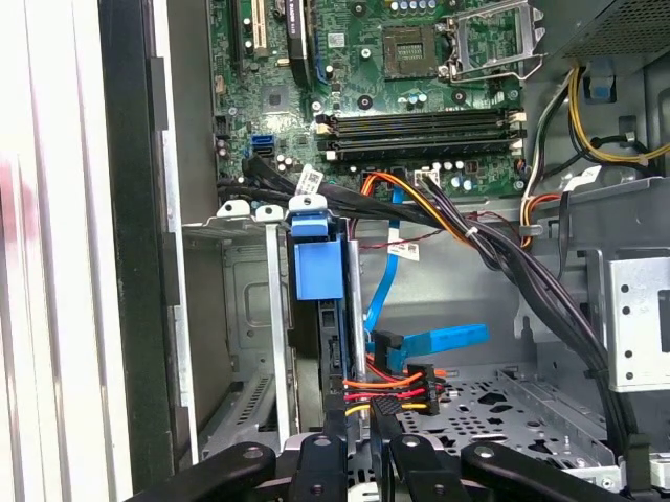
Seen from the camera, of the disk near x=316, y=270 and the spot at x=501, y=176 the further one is the spot at x=501, y=176.
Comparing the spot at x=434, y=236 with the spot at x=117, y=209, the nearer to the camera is the spot at x=117, y=209.
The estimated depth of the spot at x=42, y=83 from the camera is 34.6 cm.
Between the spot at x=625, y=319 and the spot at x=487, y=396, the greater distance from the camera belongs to the spot at x=487, y=396.
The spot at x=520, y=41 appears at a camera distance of 31.5 cm.
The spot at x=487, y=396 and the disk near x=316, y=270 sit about 19.3 cm from each other.
